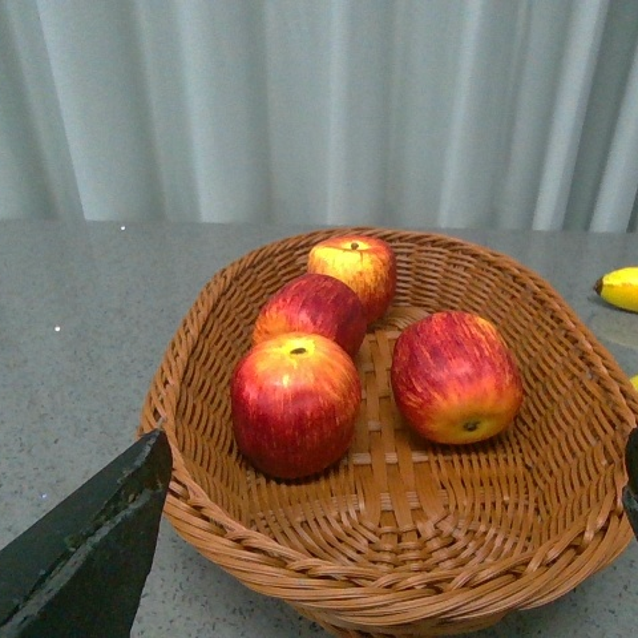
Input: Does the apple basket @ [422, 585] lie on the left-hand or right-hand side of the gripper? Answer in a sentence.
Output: With the gripper as reference, the apple basket @ [422, 585] sits to the right.
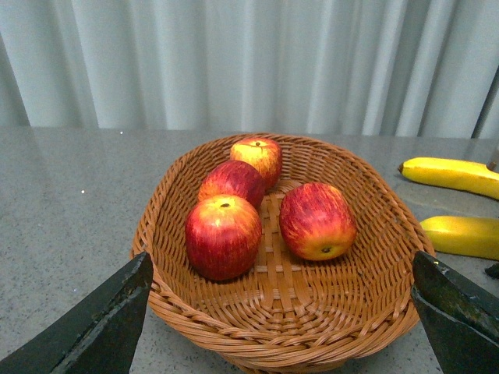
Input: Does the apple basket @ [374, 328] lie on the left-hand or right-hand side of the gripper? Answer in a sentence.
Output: With the gripper as reference, the apple basket @ [374, 328] sits to the right.
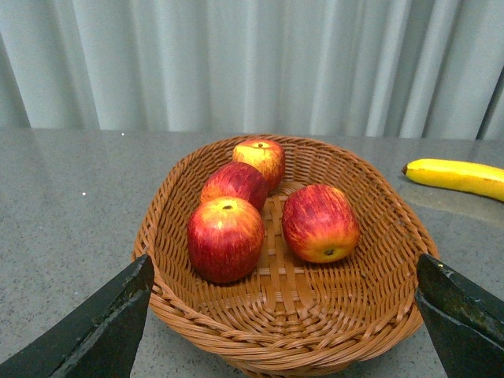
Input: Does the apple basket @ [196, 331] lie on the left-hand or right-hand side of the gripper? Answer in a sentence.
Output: With the gripper as reference, the apple basket @ [196, 331] sits to the left.
